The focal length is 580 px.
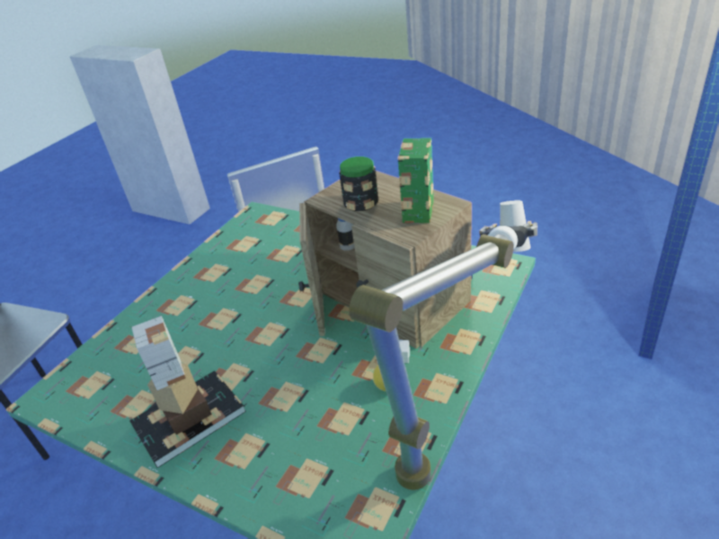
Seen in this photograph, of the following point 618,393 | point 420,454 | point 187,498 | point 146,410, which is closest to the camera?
point 420,454

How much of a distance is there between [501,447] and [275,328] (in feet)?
3.827

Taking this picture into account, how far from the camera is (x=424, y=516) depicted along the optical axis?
206.7 cm

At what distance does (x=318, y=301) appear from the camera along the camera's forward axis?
146.3cm

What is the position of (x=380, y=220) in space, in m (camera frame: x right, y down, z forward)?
(0.050, -0.116, 1.369)

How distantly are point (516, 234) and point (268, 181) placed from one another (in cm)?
158.3

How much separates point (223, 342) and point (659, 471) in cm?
164.5

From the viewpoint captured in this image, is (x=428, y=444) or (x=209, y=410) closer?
(x=428, y=444)

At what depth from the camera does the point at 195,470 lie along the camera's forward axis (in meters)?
1.240

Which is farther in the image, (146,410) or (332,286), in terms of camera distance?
(332,286)

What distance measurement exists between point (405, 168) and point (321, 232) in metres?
0.381

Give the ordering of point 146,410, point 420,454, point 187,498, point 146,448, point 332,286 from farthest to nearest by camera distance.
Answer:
point 332,286 > point 146,410 > point 146,448 > point 187,498 > point 420,454

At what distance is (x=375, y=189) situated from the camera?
4.570 ft

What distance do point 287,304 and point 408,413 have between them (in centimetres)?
71.4

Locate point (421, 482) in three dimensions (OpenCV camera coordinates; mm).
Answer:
(120, 418, 1133)

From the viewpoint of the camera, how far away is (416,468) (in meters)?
1.126

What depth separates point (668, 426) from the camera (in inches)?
88.42

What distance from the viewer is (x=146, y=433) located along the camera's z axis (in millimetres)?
1306

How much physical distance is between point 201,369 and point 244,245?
54.6 cm

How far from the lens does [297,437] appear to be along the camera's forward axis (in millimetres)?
1277

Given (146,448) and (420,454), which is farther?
(146,448)

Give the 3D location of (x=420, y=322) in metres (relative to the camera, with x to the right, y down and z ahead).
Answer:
(0.147, 0.127, 1.403)

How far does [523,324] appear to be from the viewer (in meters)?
2.769
